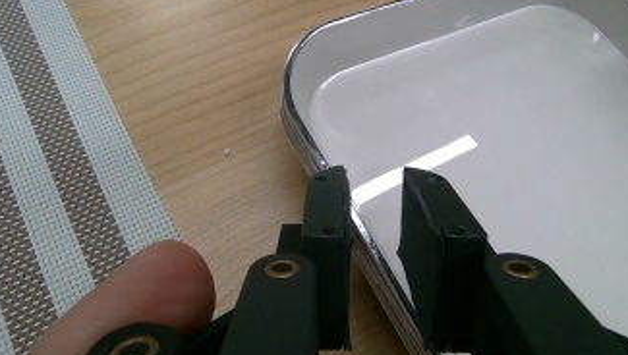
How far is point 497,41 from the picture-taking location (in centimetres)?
18.1

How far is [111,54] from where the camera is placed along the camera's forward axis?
0.162 meters

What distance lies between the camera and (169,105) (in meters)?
0.155

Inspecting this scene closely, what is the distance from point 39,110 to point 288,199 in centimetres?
9.1

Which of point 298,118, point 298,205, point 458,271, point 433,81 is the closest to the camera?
point 458,271

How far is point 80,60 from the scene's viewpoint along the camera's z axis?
15.9 centimetres

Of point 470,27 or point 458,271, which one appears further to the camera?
point 470,27

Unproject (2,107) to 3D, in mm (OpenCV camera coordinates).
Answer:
(-105, -24, 147)

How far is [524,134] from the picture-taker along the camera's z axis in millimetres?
160

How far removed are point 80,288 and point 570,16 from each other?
22.7cm

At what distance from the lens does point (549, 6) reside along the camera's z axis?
192mm

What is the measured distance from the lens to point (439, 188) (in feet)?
0.277

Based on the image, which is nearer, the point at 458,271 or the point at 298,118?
the point at 458,271

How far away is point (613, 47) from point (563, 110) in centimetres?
5.0

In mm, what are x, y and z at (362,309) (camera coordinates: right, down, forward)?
(15, 40, 126)

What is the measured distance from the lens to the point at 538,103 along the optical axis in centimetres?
16.7

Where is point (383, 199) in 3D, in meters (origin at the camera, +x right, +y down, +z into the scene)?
(0.023, 0.007, 0.136)

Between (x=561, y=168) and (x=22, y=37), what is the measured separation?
0.208m

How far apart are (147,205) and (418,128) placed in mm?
98

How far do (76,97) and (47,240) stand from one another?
53mm

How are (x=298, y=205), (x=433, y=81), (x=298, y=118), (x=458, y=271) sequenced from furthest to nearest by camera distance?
(x=433, y=81) > (x=298, y=205) > (x=298, y=118) > (x=458, y=271)

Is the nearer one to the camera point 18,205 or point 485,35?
point 18,205

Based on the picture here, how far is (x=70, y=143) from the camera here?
14.3 cm
